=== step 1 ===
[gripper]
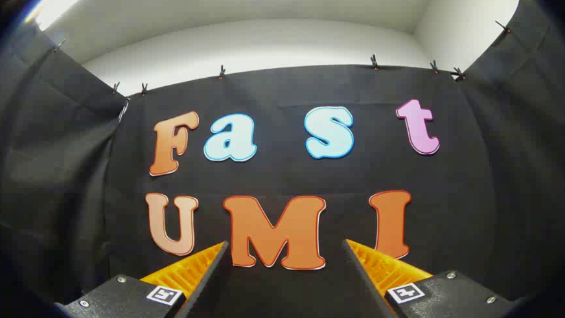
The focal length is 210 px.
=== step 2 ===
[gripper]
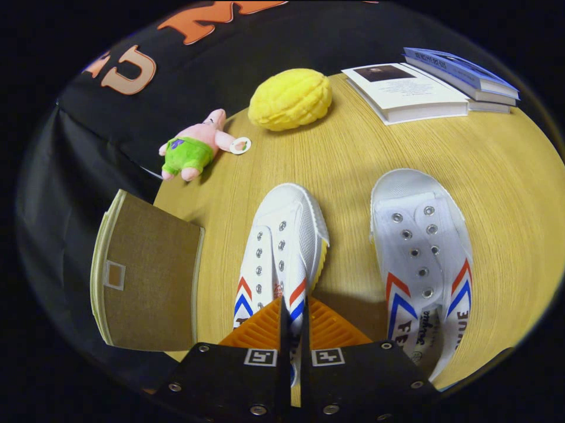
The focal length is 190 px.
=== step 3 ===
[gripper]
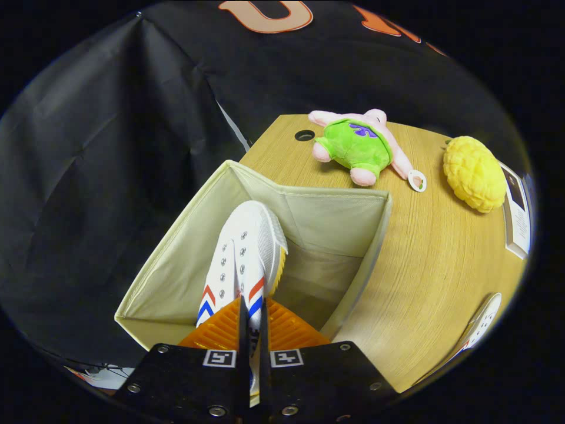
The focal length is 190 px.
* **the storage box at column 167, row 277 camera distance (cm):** 19.9
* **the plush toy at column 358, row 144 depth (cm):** 31.3
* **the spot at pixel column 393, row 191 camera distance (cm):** 34.9
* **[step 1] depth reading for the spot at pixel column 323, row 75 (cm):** 103.9
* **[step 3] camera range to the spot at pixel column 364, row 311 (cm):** 24.1
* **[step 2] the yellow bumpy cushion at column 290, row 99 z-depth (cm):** 25.9
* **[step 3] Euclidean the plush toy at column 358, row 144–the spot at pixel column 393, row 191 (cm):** 13.3
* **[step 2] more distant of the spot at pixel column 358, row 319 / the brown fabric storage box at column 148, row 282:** brown fabric storage box at column 148, row 282
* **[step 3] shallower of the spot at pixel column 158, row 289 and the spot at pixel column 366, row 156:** spot at pixel column 158, row 289
